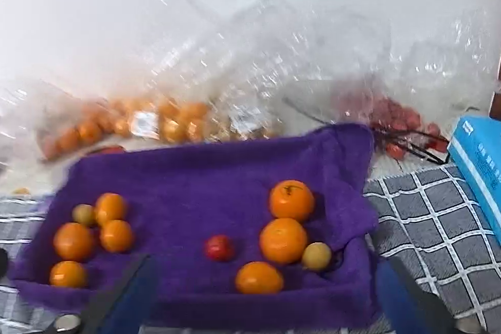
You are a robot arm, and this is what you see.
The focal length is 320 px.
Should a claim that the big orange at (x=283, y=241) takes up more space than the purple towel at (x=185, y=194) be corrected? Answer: Yes.
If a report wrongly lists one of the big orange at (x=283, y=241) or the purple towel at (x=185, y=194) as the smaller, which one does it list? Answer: The purple towel.
